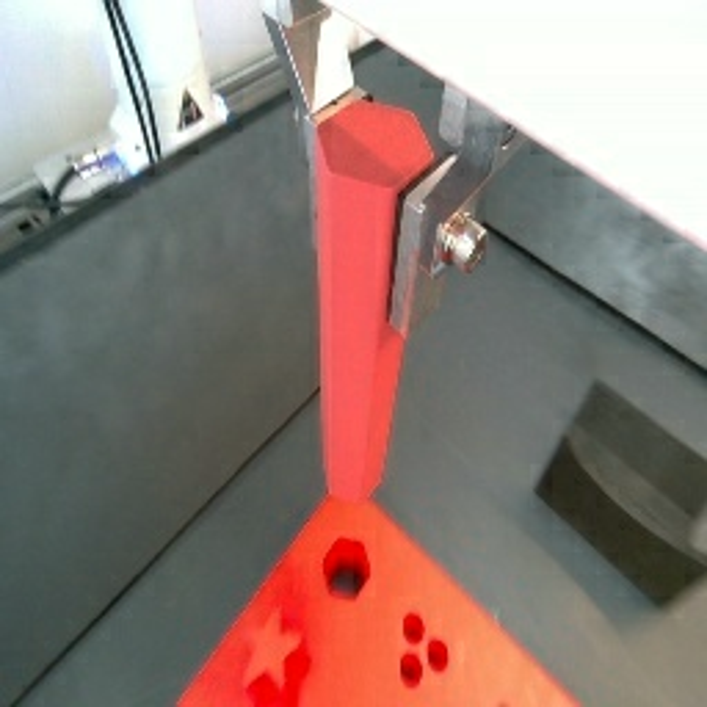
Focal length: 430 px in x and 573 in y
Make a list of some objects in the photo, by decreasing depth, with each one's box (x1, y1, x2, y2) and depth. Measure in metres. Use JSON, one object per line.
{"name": "black curved block", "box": [536, 384, 707, 602], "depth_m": 0.408}
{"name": "red board with holes", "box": [180, 500, 577, 707], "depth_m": 0.308}
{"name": "red star-shaped peg", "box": [243, 610, 309, 707], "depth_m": 0.245}

